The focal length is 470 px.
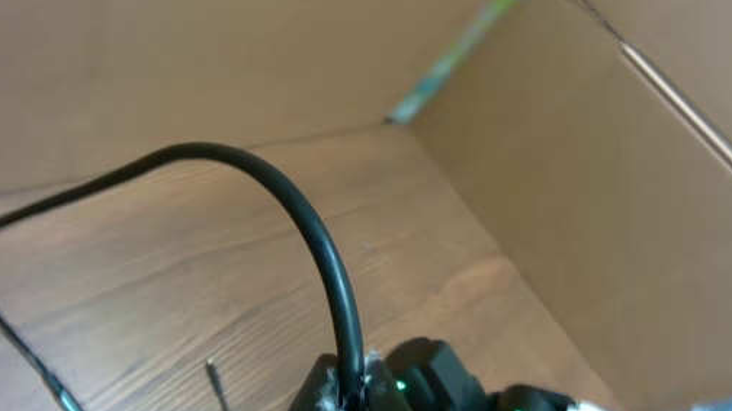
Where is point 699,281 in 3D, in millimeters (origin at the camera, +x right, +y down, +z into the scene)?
(598, 136, 846)

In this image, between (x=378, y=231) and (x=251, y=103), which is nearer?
(x=251, y=103)

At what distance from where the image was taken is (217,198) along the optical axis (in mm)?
717

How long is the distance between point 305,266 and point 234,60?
1.041 feet

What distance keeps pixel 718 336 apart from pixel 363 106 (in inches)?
30.98

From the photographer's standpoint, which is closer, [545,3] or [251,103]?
[251,103]

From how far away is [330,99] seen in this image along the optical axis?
864 millimetres

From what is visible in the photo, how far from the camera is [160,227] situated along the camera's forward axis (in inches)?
24.97

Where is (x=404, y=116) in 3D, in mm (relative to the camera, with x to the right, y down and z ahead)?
(91, -212, 1137)

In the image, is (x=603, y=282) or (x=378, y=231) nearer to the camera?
(x=378, y=231)

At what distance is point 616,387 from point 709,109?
57.6cm

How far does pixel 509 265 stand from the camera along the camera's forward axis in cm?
104.7

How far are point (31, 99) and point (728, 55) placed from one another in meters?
0.959

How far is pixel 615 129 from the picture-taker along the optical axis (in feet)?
2.865

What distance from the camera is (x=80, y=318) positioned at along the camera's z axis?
0.514m

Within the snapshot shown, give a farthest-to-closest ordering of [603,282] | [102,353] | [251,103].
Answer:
[603,282]
[251,103]
[102,353]

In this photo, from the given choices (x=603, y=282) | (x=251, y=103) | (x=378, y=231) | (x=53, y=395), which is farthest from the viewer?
(x=603, y=282)

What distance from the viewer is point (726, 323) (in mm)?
835

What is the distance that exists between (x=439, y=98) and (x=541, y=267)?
43.9cm

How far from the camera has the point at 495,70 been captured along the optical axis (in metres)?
0.986

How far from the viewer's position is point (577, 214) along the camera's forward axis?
37.39 inches

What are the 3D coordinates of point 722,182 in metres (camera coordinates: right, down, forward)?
(0.596, -0.039, 0.792)
